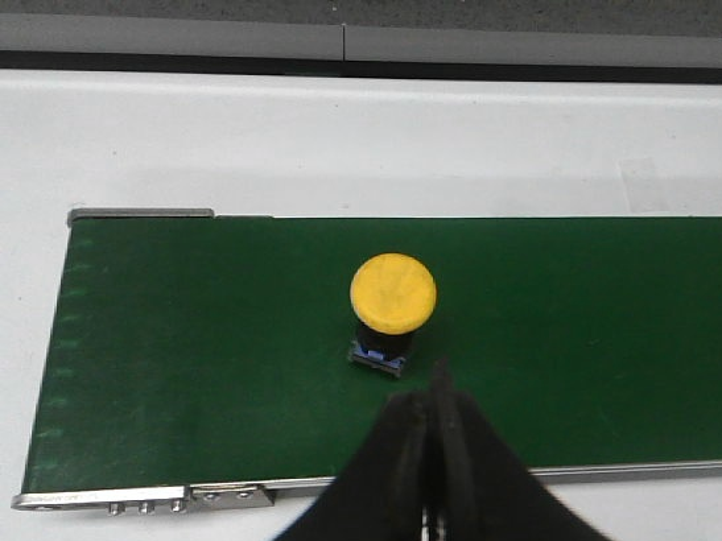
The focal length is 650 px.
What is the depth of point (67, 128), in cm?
46.1
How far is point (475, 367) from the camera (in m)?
0.352
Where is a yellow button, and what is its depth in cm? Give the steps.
Location: (391, 290)
Opposite edges: (350, 294), (436, 294)
Span in pixels = 436 − 350 = 86 px
Actual span ≈ 3.9 cm
Distance from the camera = focal length × actual span ÷ span in pixels = 650 × 3.9 ÷ 86 = 29.5 cm
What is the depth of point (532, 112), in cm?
51.4
